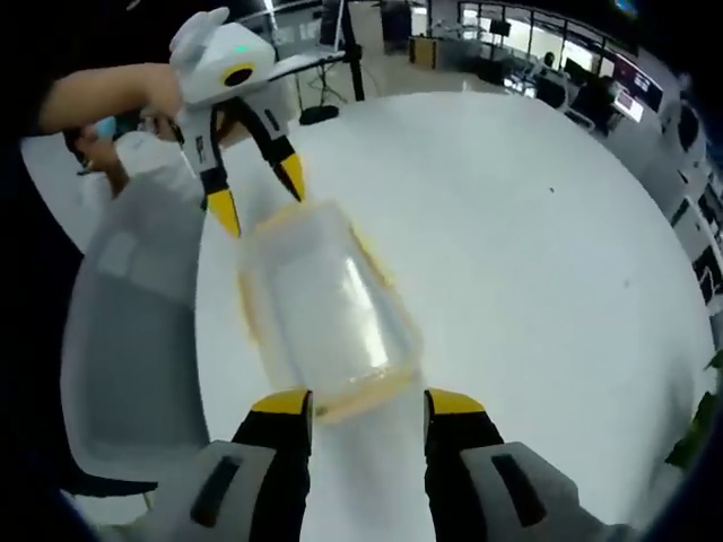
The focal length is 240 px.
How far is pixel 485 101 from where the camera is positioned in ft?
1.719

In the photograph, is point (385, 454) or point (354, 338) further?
point (354, 338)

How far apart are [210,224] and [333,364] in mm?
325

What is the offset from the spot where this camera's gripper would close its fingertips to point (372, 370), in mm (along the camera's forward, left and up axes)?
(86, 5, -32)

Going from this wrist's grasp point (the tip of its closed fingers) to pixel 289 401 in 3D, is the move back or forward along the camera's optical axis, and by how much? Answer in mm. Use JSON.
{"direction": "back", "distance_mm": 39}

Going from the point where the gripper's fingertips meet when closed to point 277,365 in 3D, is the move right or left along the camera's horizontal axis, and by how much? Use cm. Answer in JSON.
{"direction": "left", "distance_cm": 10.2}

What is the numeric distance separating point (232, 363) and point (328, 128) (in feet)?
1.630

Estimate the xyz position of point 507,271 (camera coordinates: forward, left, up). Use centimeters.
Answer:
(24.6, -16.7, 0.8)

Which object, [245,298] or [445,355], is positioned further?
[245,298]

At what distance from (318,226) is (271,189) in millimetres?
141

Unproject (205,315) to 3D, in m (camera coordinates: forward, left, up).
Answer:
(0.263, 0.211, -0.049)

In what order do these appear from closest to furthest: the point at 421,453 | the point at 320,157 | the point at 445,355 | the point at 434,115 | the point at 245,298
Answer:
the point at 421,453 < the point at 445,355 < the point at 245,298 < the point at 320,157 < the point at 434,115

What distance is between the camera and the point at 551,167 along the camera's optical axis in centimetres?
34.0

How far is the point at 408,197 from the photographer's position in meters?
0.317

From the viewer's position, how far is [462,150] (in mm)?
369

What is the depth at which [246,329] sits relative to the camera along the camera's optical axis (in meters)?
0.248

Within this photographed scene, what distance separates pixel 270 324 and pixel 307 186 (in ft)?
0.736

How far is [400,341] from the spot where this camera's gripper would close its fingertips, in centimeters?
10.0

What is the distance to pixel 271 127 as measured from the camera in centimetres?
18.6

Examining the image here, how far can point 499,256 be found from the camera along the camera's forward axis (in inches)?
10.09

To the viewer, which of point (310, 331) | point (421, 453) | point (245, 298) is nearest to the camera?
point (421, 453)

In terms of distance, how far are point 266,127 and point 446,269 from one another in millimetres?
242

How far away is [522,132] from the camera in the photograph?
414 millimetres

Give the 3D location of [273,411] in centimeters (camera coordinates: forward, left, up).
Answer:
(8.0, 3.6, -5.3)

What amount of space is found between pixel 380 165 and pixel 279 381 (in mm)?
342

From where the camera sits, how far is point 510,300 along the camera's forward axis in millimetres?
228

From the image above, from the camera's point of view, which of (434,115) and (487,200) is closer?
(487,200)
